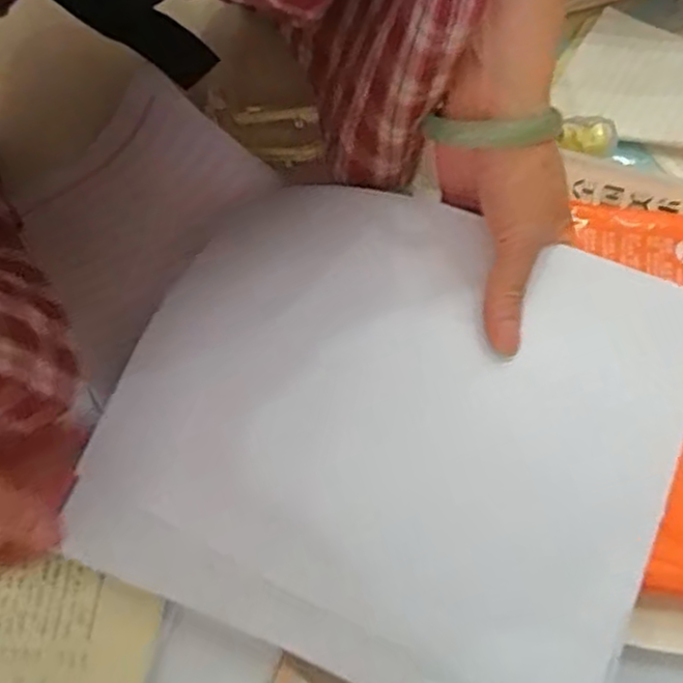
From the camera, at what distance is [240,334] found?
0.437m

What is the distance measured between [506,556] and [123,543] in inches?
7.99

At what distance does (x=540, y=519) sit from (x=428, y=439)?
0.215 feet

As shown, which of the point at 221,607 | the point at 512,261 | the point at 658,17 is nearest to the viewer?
the point at 512,261

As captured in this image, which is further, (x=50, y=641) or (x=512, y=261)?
(x=50, y=641)

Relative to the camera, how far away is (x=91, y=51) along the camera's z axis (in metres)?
0.675

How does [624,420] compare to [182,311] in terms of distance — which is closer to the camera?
[624,420]

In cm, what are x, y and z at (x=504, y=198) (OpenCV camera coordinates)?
(7.9, -6.9, 35.1)

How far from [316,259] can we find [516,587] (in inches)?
7.84

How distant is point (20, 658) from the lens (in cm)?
43.3

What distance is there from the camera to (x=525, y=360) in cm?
37.8

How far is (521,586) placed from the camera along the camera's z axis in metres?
0.359

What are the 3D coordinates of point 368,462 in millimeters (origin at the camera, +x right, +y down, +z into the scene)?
(14, 61, 390)

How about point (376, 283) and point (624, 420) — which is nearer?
point (624, 420)

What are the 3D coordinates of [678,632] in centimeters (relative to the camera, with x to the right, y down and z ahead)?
(16.7, 14.3, 37.7)

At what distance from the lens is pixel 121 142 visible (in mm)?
521

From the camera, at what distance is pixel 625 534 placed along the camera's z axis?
1.157ft

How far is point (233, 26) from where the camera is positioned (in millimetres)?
603

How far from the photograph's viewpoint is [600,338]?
37.1 centimetres

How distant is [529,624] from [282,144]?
0.348 metres

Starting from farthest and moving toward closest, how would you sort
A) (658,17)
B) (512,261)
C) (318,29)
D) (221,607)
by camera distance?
(658,17) > (318,29) > (221,607) > (512,261)

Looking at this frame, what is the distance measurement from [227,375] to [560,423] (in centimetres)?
18.6

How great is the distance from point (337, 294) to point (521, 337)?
0.104 metres
